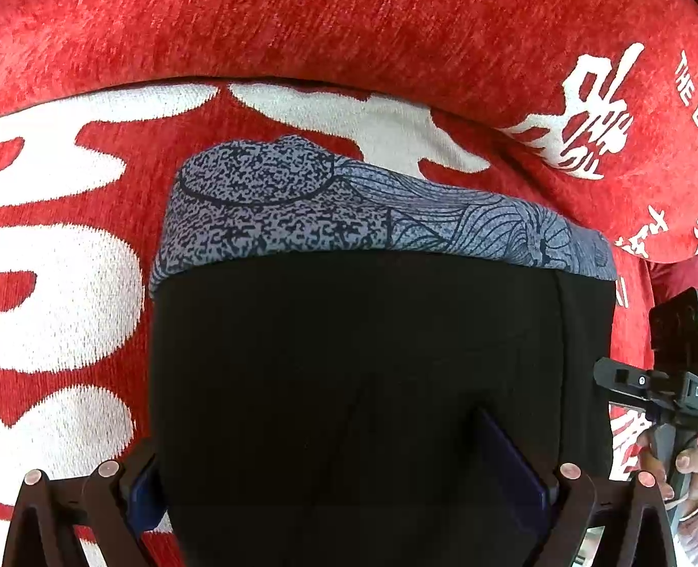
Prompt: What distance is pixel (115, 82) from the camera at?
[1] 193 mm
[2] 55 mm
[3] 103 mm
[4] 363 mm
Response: [3] 103 mm

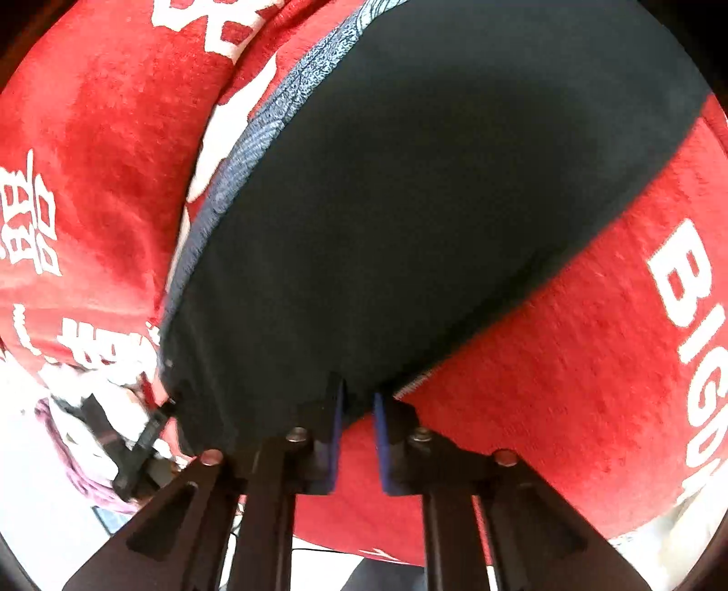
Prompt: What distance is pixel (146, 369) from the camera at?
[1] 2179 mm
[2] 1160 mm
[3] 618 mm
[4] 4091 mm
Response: [3] 618 mm

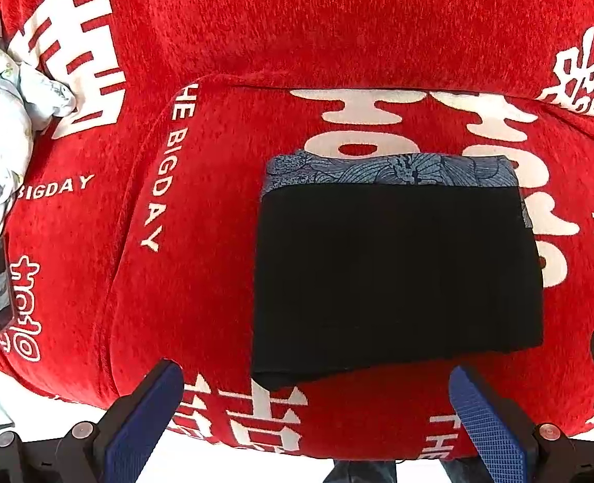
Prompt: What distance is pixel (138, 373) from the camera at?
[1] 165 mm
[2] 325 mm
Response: [2] 325 mm

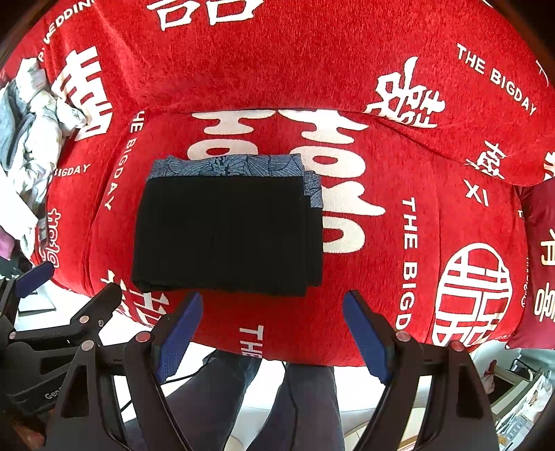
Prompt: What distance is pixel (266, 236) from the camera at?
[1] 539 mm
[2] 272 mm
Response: [2] 272 mm

